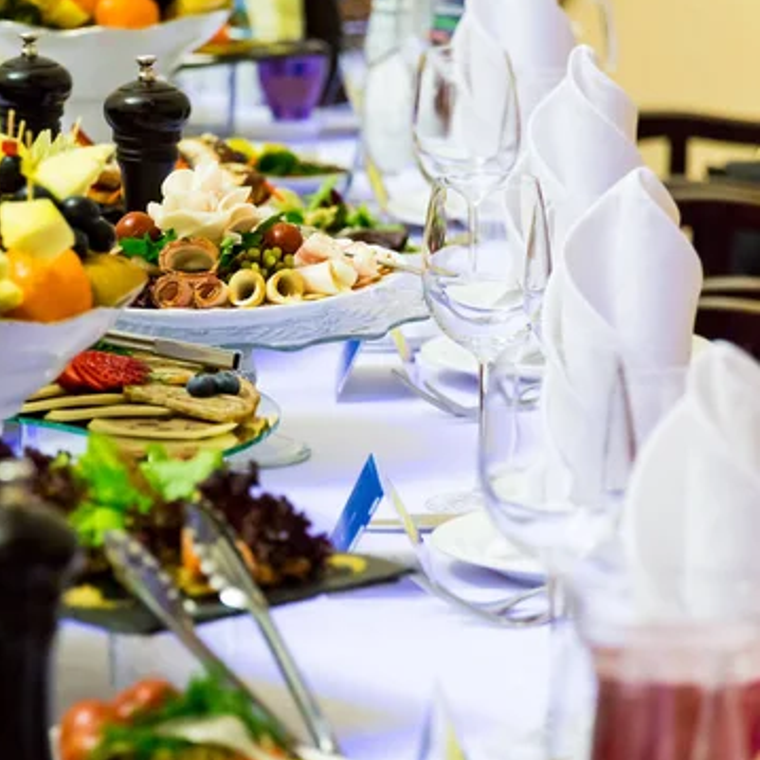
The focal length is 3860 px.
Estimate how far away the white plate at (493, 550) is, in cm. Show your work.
Edges: (427, 537), (546, 573)
Actual size ≈ 8.0 cm
Size in pixels = √((546 − 427)² + (573 − 537)²) = 124 px
Distance = focal length × actual size ÷ size in pixels = 3860 × 8.0 ÷ 124 = 249.0 cm
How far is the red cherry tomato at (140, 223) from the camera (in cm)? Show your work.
Edges: (115, 230), (160, 230)
Actual size ≈ 3.4 cm
Size in pixels = 160 − 115 = 45 px
Distance = focal length × actual size ÷ size in pixels = 3860 × 3.4 ÷ 45 = 291.6 cm
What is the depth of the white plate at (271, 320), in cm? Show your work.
Edges: (114, 330), (421, 289)
Actual size ≈ 22.4 cm
Size in pixels = √((421 − 114)² + (330 − 289)²) = 310 px
Distance = focal length × actual size ÷ size in pixels = 3860 × 22.4 ÷ 310 = 278.9 cm
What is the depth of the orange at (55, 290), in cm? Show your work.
Edges: (16, 283), (91, 284)
Actual size ≈ 4.6 cm
Size in pixels = √((91 − 16)² + (284 − 283)²) = 75 px
Distance = focal length × actual size ÷ size in pixels = 3860 × 4.6 ÷ 75 = 236.7 cm
